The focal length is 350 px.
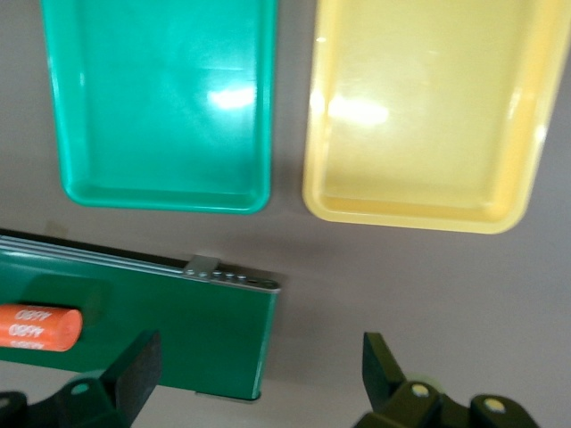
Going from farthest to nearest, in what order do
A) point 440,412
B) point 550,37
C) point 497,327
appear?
1. point 497,327
2. point 550,37
3. point 440,412

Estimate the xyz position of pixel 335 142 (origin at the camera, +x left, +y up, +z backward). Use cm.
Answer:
(-5.7, 8.8, -41.7)

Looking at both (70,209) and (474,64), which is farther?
(70,209)

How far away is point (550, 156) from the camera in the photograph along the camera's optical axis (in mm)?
415

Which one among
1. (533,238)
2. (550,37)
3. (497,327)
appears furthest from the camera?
(497,327)

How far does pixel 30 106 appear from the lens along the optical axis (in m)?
0.416

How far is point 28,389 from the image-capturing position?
0.517 meters

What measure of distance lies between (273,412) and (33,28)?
59.2 centimetres

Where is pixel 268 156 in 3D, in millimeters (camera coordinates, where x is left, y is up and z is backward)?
(22, 69, -404)

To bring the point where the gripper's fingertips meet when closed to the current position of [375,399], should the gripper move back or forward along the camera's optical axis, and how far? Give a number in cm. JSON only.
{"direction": "back", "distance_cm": 3.6}

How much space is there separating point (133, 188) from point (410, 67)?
0.367 metres

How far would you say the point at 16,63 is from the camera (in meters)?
0.404

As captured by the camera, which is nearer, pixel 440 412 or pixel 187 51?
pixel 440 412

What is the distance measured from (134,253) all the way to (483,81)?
1.583 ft

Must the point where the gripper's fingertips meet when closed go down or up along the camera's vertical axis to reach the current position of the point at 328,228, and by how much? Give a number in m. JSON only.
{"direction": "up", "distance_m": 0.043}

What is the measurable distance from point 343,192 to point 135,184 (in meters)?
0.264

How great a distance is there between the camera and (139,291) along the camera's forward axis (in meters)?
0.398

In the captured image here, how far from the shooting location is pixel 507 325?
0.471 m

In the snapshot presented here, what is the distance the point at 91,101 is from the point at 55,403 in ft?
1.328

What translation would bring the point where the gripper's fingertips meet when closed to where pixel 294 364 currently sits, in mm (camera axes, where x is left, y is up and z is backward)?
(-21, -154, -330)

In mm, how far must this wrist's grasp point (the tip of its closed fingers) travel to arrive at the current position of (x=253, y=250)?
292

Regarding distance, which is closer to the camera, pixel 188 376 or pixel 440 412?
pixel 440 412

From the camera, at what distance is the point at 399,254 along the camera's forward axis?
1.475ft

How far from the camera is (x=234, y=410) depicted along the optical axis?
518mm

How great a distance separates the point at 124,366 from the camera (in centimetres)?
11.9

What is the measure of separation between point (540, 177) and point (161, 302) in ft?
1.582

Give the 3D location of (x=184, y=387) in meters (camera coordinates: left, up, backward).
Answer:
(0.129, -0.215, -0.428)
